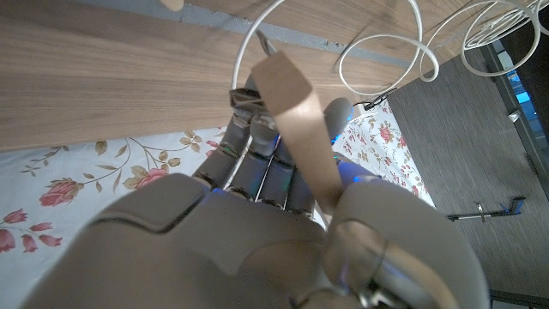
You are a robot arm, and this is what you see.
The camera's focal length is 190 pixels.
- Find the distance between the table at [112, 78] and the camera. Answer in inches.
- 8.3 inches from the camera.
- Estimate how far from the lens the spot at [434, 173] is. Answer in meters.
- The camera is 1.693 meters from the spot at [434, 173].
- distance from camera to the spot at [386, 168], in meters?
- Around 0.818 meters.
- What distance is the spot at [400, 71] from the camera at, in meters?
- The spot at [400, 71] sits about 0.551 meters away.
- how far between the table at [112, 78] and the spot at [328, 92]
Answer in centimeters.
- ~42.9 centimeters
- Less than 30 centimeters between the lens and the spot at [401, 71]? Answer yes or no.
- no
